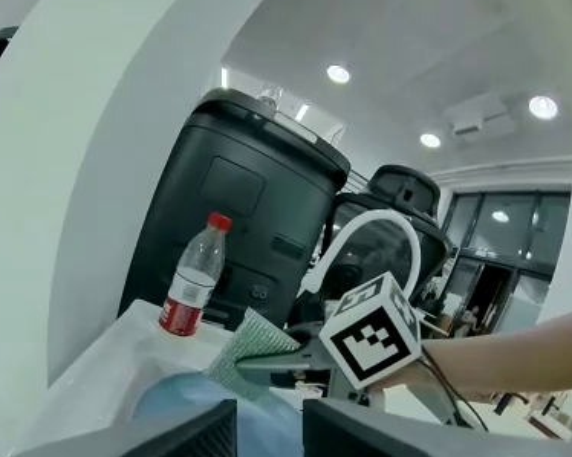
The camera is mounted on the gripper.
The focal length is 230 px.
Prompt: Would point [435, 295] be more than 3 meters from the camera in this shot? Write 1 for yes and 0 for no.
Response: 1

Prompt: Would point [464, 233] be more than 4 meters from the camera in this shot? Write 1 for yes and 0 for no.
Response: 1

Prompt: Would point [453, 309] be more than 2.4 meters from the camera in this shot? Write 1 for yes and 0 for no.
Response: 1

Prompt: Would point [477, 213] be more than 3 meters from the camera in this shot? Write 1 for yes and 0 for no.
Response: 1

Prompt: Would point [465, 223] be more than 14 meters from the camera in this shot? Write 1 for yes and 0 for no.
Response: 0

Prompt: Would point [344, 81] be more than 3 meters from the camera in this shot? Write 1 for yes and 0 for no.
Response: 1

Prompt: Is point [127, 434] nearer than 0.1 meters to the camera or not? Write 1 for yes and 0 for no.
Response: 1

